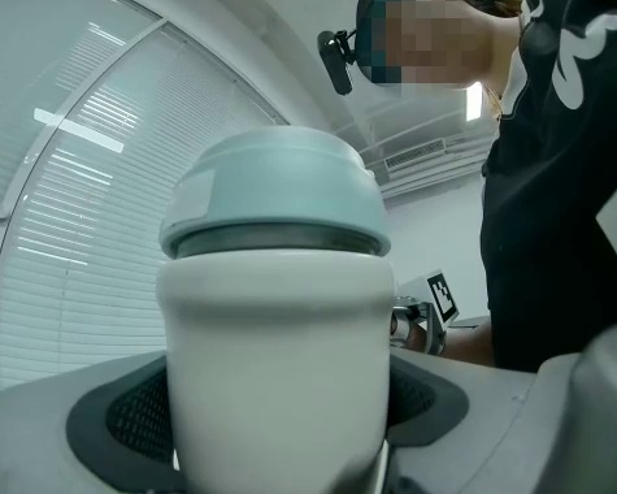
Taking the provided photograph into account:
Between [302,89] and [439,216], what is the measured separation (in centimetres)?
251.4

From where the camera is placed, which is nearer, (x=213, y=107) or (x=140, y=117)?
(x=140, y=117)

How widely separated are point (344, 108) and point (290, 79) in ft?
2.906

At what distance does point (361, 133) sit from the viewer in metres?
2.594

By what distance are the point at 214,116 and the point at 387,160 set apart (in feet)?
8.249

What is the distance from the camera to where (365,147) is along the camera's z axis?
2.849m

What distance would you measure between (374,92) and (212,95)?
216.6 centimetres

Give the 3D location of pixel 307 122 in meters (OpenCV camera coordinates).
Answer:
(0.021, -1.180, 1.717)

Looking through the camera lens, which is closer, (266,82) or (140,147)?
(140,147)

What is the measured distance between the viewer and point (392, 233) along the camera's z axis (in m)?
2.997

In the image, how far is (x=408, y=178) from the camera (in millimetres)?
2669

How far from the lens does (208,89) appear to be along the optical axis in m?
0.723

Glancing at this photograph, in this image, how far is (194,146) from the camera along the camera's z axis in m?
0.601

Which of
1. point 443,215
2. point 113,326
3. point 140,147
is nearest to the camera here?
point 113,326

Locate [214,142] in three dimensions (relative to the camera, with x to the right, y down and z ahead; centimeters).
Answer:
(-36.9, -44.0, 69.6)

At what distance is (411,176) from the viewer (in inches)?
104.55

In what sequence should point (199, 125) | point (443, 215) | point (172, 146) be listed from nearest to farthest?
point (172, 146) < point (199, 125) < point (443, 215)

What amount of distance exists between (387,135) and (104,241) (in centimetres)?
332.6

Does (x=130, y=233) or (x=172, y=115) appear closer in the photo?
(x=130, y=233)

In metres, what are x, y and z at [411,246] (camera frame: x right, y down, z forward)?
(1.511, -0.019, 2.810)

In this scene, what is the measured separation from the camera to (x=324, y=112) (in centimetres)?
233.5

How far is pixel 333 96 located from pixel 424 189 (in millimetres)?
1950

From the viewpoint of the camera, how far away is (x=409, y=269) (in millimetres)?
2720
